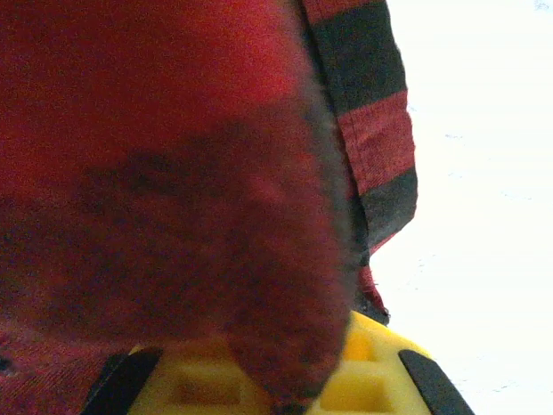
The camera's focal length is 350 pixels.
- camera range to the spot at pixel column 470, row 94: 189 millimeters
- the spot at pixel column 369, row 180 distance to camera: 156 millimeters
- the spot at pixel column 438, row 219 to the spot at pixel column 382, row 166 straight line: 75 millimeters
- 3D distance between the spot at pixel column 470, row 94 and the spot at pixel column 475, row 383: 210 millimeters
